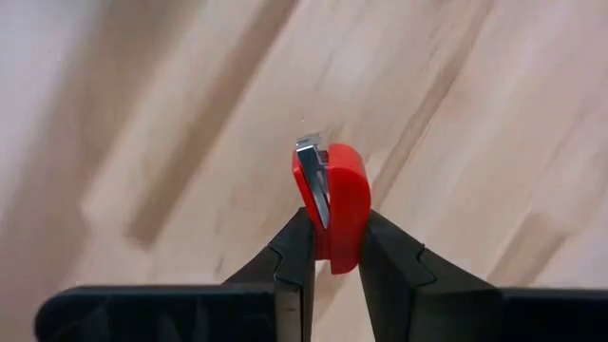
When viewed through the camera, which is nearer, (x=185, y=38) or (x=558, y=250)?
(x=185, y=38)

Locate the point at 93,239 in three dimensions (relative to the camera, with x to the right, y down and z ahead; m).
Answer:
(-0.117, 0.036, 0.167)

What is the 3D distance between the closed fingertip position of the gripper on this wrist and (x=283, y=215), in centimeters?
7.0

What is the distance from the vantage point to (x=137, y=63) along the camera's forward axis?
6.41 inches

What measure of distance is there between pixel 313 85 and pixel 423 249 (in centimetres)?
12.3

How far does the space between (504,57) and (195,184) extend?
196mm

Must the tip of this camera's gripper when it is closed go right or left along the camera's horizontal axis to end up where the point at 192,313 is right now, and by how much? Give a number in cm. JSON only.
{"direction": "left", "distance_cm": 2.3}

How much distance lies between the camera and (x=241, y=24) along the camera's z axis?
0.546ft

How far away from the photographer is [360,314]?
184mm

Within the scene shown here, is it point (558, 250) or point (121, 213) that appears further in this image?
point (558, 250)

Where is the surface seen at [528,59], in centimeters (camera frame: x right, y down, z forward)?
(13.4, -6.9, 18.3)

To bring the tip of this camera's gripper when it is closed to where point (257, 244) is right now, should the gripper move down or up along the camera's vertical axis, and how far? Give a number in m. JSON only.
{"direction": "down", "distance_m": 0.021}

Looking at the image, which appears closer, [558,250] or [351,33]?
[351,33]

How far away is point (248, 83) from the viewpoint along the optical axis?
0.169 m

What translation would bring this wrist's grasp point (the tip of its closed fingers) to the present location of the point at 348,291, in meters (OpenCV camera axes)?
(0.015, 0.050, 0.073)

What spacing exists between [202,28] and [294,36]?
0.050 metres

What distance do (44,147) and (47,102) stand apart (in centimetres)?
2.4

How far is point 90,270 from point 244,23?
160 mm

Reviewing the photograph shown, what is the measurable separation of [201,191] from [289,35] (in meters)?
0.099

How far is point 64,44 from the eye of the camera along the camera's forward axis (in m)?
0.159

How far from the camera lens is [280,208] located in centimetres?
17.5

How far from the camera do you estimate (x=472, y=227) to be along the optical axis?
187 millimetres

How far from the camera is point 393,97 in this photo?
0.177 m

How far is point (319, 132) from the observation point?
0.174m

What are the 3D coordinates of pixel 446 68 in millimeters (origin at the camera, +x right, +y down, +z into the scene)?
(82, -62, 179)
